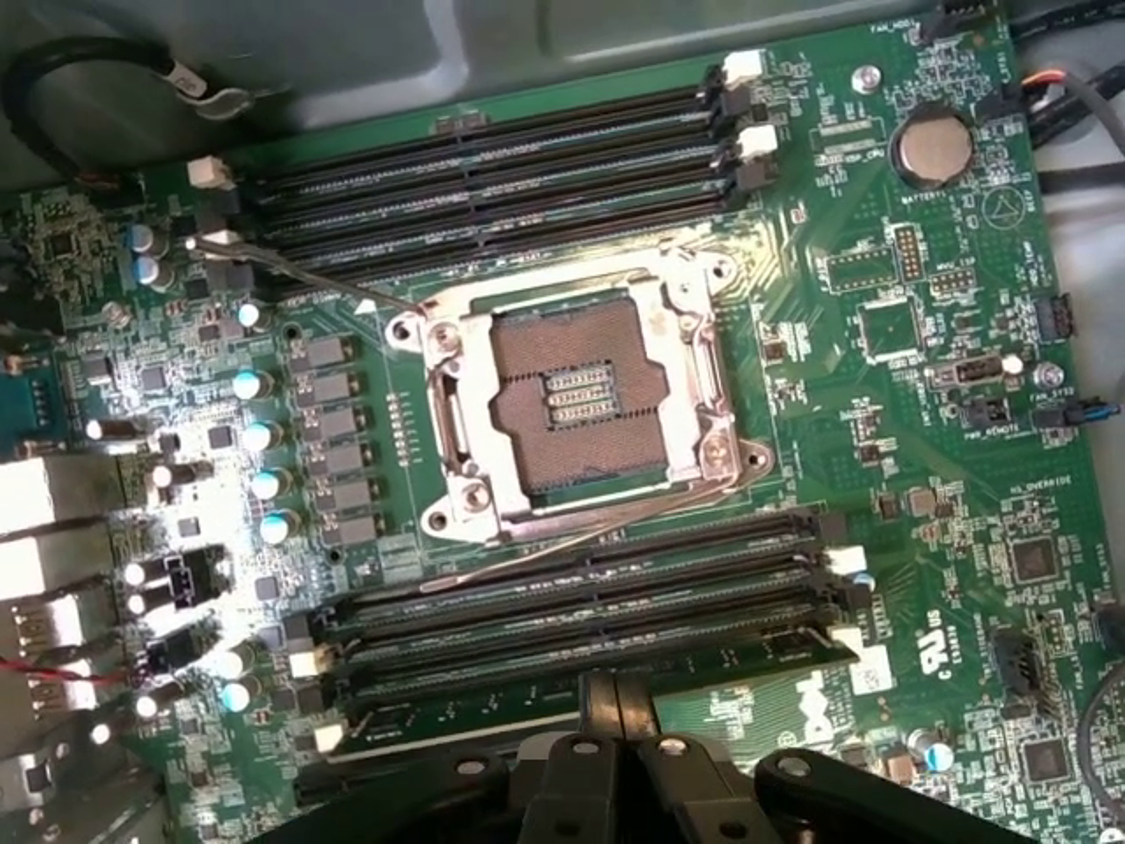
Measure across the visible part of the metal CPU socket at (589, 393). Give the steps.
Physical span ≈ 8.3 cm
Edges: (435, 423), (720, 369)
Span in pixels = √((720 - 435)² + (423 - 369)²) = 290 px
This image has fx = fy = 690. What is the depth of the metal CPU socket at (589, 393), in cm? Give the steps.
Depth = focal length × physical span / span in pixels = 690 × 8.3 / 290 = 19.7 cm
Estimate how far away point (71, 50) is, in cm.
15.1
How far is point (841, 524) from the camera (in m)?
0.183
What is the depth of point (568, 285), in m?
0.202
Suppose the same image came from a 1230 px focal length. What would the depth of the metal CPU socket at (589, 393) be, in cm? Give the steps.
Depth = focal length × physical span / span in pixels = 1230 × 8.3 / 290 = 35.2 cm
